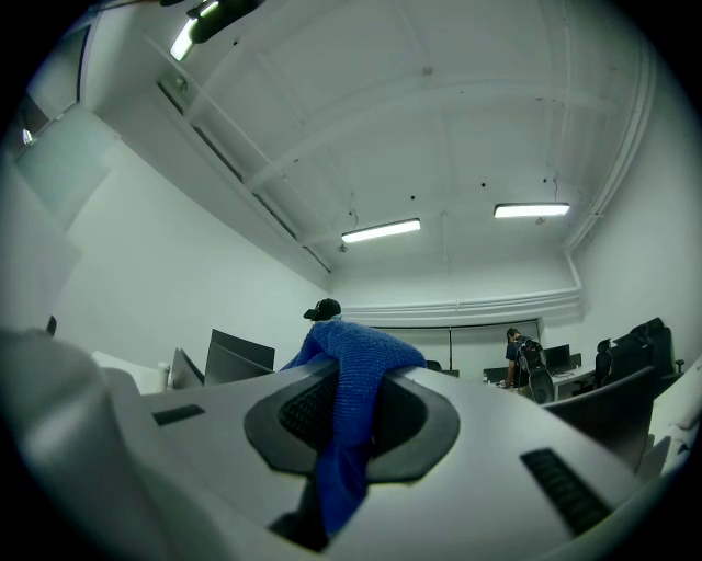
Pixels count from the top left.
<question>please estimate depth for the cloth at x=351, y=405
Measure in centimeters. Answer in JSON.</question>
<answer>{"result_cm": 8.1}</answer>
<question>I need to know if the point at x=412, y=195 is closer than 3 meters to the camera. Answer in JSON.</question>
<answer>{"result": true}</answer>
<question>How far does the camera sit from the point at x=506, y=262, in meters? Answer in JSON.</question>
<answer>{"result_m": 2.372}</answer>
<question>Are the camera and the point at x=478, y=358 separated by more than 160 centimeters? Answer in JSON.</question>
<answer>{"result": true}</answer>
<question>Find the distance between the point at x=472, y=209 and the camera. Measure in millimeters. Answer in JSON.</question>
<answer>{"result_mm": 2044}</answer>
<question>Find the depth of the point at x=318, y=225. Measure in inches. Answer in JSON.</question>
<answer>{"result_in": 123.6}</answer>
